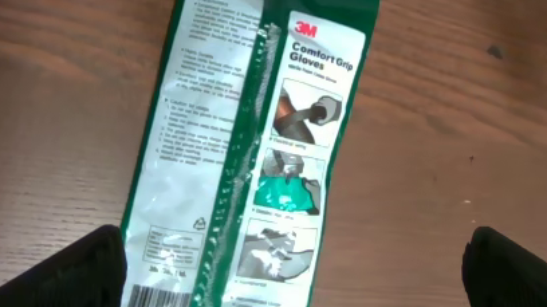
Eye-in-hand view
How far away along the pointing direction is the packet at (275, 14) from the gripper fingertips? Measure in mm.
217
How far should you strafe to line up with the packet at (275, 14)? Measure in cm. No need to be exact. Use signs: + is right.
-1
